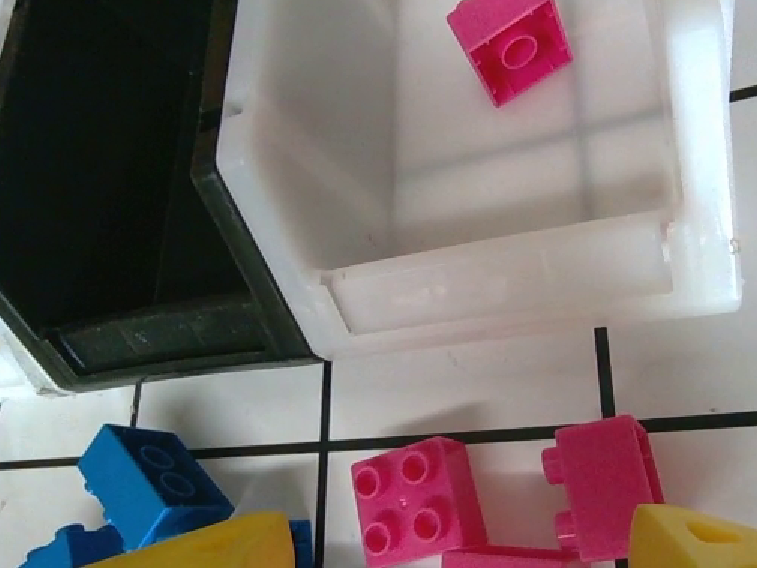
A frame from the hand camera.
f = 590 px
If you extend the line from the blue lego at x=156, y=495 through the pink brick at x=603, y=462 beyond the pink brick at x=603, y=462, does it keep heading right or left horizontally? Right
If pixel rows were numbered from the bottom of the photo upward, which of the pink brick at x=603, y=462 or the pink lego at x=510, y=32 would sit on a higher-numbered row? The pink lego
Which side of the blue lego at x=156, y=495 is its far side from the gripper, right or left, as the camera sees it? Left
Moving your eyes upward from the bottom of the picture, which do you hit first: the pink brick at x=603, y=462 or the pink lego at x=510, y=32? The pink brick
